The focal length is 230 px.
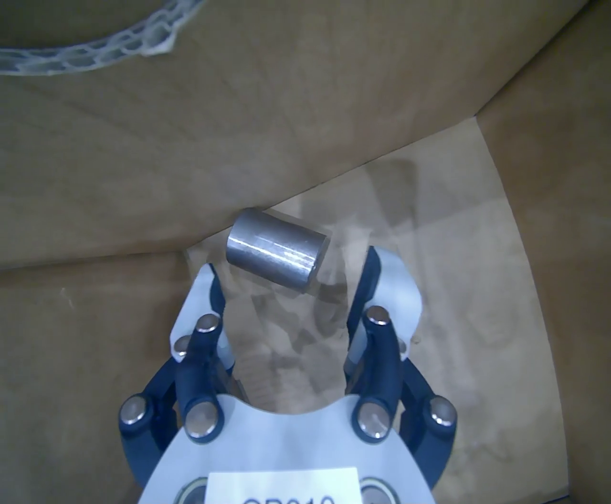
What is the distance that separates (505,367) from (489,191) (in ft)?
0.386

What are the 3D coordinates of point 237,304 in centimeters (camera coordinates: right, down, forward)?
(-4.8, 4.2, 18.5)

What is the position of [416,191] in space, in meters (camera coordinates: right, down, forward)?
(0.082, -0.042, 0.155)

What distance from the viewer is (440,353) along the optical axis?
0.499 ft

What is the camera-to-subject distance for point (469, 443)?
5.95 inches

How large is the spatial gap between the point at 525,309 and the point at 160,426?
0.207m

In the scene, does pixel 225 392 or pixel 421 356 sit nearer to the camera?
pixel 225 392

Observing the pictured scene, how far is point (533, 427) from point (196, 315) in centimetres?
23.2

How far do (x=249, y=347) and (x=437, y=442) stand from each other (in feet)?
0.482

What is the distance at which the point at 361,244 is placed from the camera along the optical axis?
0.533 ft

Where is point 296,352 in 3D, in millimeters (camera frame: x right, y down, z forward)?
(-1, 76, 174)

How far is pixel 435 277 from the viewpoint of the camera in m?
0.153

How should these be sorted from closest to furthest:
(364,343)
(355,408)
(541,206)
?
(355,408), (364,343), (541,206)

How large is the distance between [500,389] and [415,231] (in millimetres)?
121

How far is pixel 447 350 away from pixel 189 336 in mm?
160

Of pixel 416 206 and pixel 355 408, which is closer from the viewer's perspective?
pixel 355 408

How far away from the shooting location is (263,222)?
13.9cm

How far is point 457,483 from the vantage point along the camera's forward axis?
0.154 m

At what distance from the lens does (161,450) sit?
61 millimetres

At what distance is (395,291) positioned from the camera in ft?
0.288

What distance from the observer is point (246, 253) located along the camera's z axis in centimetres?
13.6

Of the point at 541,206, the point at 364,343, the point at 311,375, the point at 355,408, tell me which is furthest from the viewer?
the point at 311,375

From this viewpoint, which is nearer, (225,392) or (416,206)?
(225,392)
